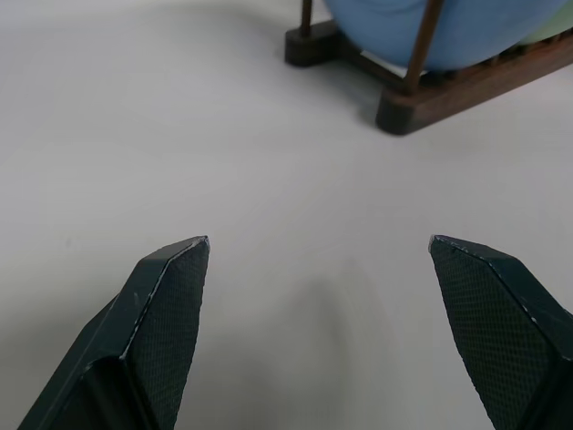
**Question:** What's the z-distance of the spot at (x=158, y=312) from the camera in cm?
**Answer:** 6.8cm

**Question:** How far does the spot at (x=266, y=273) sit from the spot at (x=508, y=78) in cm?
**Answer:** 20.4cm

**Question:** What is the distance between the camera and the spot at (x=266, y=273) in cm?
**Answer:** 12.9cm

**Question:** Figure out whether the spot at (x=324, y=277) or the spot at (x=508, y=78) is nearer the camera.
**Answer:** the spot at (x=324, y=277)

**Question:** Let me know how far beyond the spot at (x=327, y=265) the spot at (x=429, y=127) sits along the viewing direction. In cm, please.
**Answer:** 6.9cm

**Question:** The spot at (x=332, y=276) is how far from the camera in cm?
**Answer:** 13.1cm

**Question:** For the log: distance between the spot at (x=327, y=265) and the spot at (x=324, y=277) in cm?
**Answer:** 0.5cm

